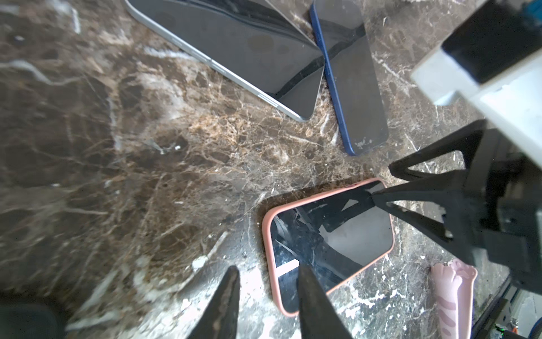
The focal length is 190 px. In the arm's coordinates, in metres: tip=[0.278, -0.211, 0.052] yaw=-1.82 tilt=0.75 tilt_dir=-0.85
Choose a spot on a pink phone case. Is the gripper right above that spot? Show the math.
Pink phone case: pixel (267, 235)
Going straight down, the gripper lands at: (236, 255)
Offset right in the picture ≈ 0.020 m
Offset up in the picture ≈ 0.012 m
Picture right, in the arm's axes = (cos(yaw), sin(yaw)) = (cos(-1.82), sin(-1.82)) = (-0.247, -0.969)
Picture up, in the arm's axes = (-sin(yaw), cos(yaw)) = (0.969, -0.247)
Move = offset right × picture right + offset up × picture up = 0.020 × (-0.247, -0.969) + 0.012 × (0.969, -0.247) = (0.007, -0.022) m
Goal = tip + move = (0.278, -0.211) + (0.007, -0.022) = (0.285, -0.233) m
Distance to move = √(0.007² + (-0.022)²) = 0.023 m
Lined up (within 0.02 m)? 0.023 ≥ 0.02, so no
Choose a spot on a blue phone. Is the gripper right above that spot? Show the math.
Blue phone: pixel (352, 88)
Going straight down, the gripper lands at: (236, 255)
Offset right in the picture ≈ 0.115 m
Offset up in the picture ≈ 0.140 m
Picture right, in the arm's axes = (cos(yaw), sin(yaw)) = (cos(-1.82), sin(-1.82)) = (-0.247, -0.969)
Picture up, in the arm's axes = (-sin(yaw), cos(yaw)) = (0.969, -0.247)
Move = offset right × picture right + offset up × picture up = 0.115 × (-0.247, -0.969) + 0.140 × (0.969, -0.247) = (0.107, -0.146) m
Goal = tip + move = (0.278, -0.211) + (0.107, -0.146) = (0.385, -0.357) m
Distance to move = √(0.107² + (-0.146)²) = 0.181 m
Lined up (within 0.02 m)? 0.181 ≥ 0.02, so no
